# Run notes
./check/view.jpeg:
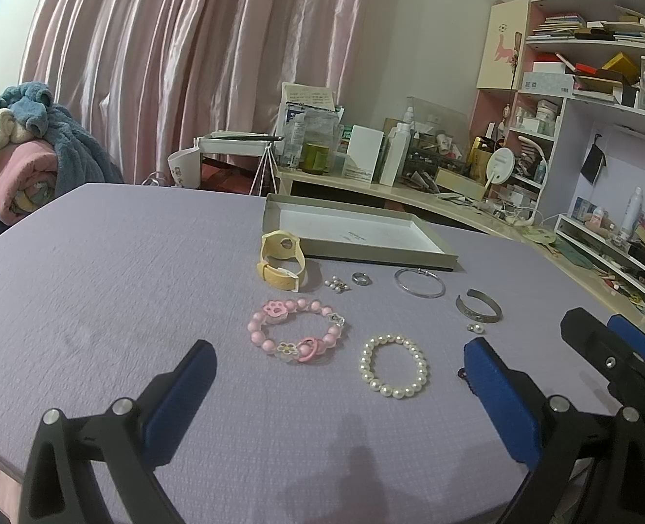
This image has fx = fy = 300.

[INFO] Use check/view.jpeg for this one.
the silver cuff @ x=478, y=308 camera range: 35.8 centimeters
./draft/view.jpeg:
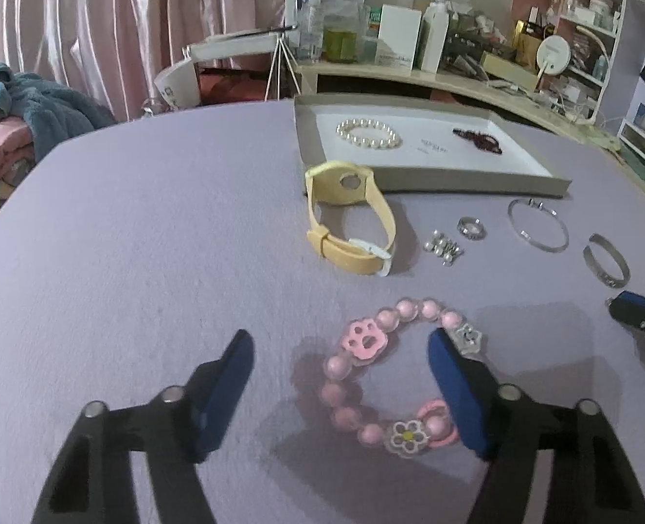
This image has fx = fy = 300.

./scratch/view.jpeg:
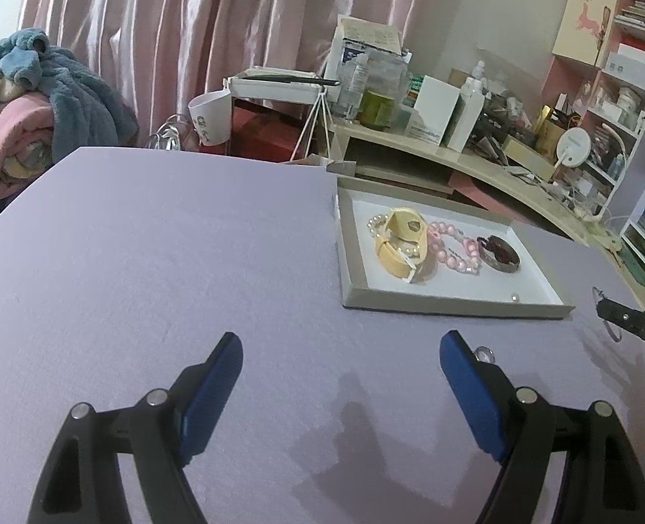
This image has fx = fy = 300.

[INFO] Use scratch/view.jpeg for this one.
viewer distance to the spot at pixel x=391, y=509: 12.9 centimeters
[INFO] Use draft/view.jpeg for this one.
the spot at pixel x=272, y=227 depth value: 20.8 centimeters
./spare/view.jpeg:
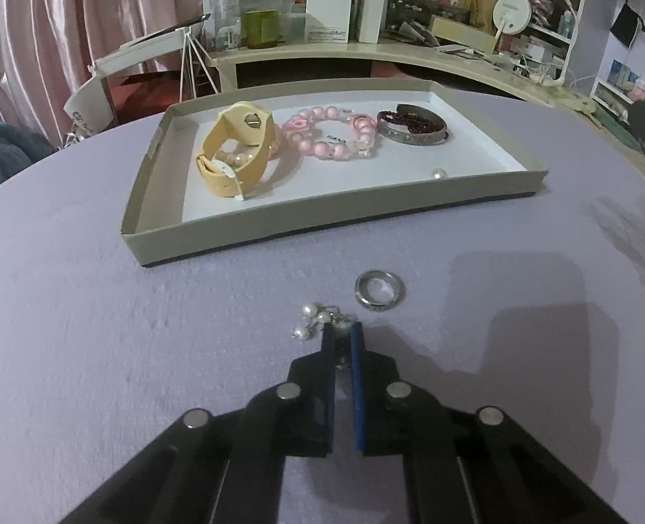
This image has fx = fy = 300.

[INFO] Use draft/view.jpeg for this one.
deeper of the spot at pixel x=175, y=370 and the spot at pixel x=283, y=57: The spot at pixel x=283, y=57
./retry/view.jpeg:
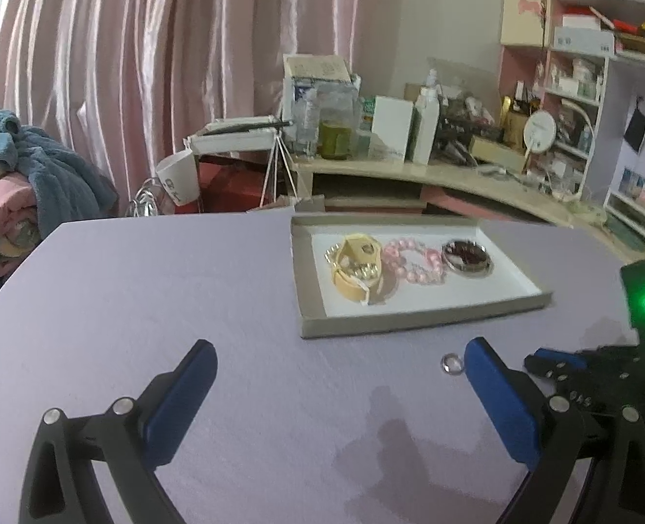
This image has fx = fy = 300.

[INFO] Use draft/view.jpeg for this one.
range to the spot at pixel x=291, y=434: 11.9 centimeters
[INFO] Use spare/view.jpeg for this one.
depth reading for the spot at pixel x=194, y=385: 11.6 centimeters
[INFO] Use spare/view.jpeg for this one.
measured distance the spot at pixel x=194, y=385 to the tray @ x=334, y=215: 11.3 centimeters
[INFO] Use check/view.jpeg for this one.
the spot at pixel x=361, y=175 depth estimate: 101.0 centimeters
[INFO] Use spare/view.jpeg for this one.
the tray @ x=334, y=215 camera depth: 16.3 centimeters
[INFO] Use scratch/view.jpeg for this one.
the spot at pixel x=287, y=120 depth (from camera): 80.0 centimeters
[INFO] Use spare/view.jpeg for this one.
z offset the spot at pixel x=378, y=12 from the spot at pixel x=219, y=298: 40.6 centimeters
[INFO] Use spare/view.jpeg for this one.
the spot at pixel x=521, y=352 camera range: 12.2 centimeters
